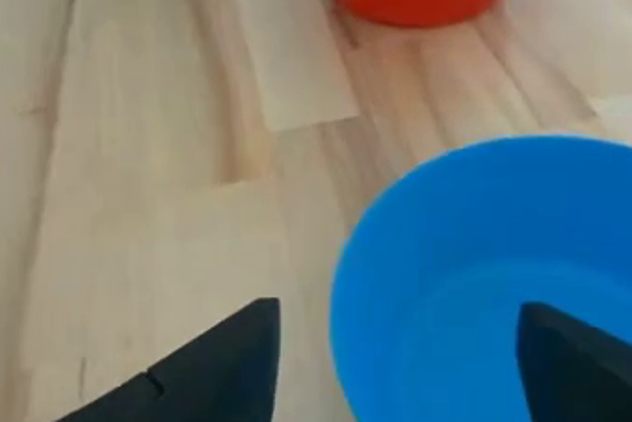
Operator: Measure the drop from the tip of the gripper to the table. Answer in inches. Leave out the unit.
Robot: 2.9
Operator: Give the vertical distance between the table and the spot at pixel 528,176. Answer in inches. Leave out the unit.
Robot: 1.4
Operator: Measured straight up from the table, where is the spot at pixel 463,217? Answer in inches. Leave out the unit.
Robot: 1.1
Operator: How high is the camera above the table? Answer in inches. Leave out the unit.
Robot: 6.7
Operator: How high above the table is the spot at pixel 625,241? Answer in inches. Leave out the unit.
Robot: 0.8
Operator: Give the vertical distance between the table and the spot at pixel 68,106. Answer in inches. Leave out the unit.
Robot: 0.0
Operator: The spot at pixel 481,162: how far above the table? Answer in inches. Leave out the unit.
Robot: 1.7
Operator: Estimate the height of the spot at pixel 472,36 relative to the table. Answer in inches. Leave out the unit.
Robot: 0.0
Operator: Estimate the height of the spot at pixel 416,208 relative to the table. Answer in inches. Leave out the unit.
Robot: 1.5
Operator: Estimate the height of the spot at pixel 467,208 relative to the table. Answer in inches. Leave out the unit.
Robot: 1.2
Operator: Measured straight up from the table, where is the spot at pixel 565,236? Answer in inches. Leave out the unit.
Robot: 0.6
